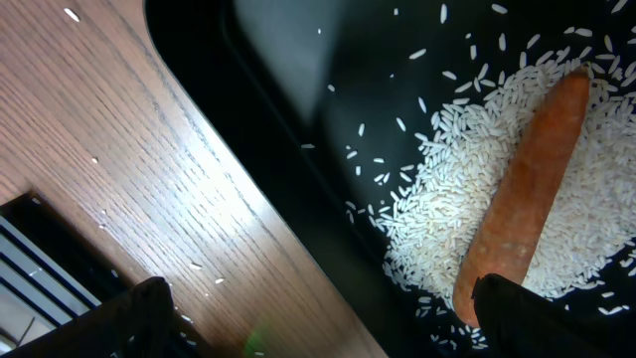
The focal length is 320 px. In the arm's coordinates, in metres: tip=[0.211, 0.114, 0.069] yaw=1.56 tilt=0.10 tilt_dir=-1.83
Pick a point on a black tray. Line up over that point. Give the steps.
Black tray: pixel (252, 61)
Going straight down, the gripper lands at: (334, 179)
Offset right in the picture ≈ -0.039 m
Offset up in the picture ≈ 0.059 m
Picture right, in the arm's axes = (cos(yaw), sin(yaw)) = (cos(1.56), sin(1.56)) = (0.011, 1.000)
Picture up, in the arm's axes = (-sin(yaw), cos(yaw)) = (-1.000, 0.011)
Move = offset right × picture right + offset up × picture up = -0.039 × (0.011, 1.000) + 0.059 × (-1.000, 0.011) = (-0.059, -0.038) m
Goal = tip + move = (0.211, 0.114) + (-0.059, -0.038) = (0.152, 0.076) m
Distance to move = √((-0.059)² + (-0.038)²) = 0.070 m
Lined up before moving (within 0.02 m)? 0.070 ≥ 0.02, so no
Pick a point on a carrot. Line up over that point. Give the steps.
Carrot: pixel (507, 238)
Going straight down, the gripper lands at: (334, 179)
Offset right in the picture ≈ 0.080 m
Offset up in the picture ≈ -0.014 m
Picture right, in the arm's axes = (cos(yaw), sin(yaw)) = (cos(1.56), sin(1.56)) = (0.011, 1.000)
Picture up, in the arm's axes = (-sin(yaw), cos(yaw)) = (-1.000, 0.011)
Move = offset right × picture right + offset up × picture up = 0.080 × (0.011, 1.000) + (-0.014) × (-1.000, 0.011) = (0.015, 0.080) m
Goal = tip + move = (0.211, 0.114) + (0.015, 0.080) = (0.226, 0.194) m
Distance to move = √(0.015² + 0.080²) = 0.081 m
Lined up before moving (within 0.02 m)? 0.081 ≥ 0.02, so no
